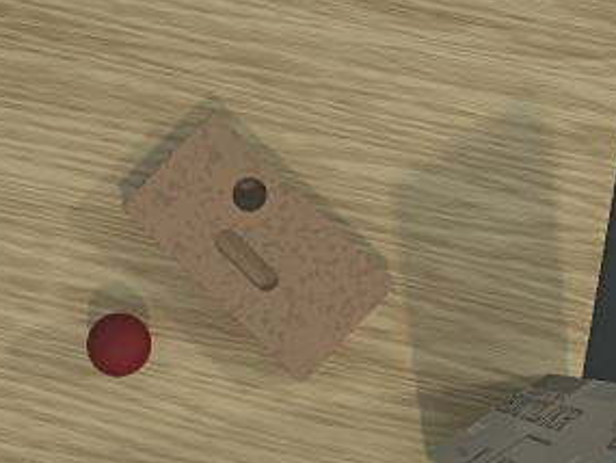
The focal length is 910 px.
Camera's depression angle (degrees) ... 83
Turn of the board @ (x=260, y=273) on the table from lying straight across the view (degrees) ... 44
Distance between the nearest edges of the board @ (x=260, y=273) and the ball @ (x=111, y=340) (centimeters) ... 3
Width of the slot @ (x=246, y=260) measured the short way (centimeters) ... 1
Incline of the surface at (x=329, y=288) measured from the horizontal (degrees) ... 0
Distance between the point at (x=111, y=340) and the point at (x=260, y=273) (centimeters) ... 7
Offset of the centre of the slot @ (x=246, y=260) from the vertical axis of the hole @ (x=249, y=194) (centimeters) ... 3
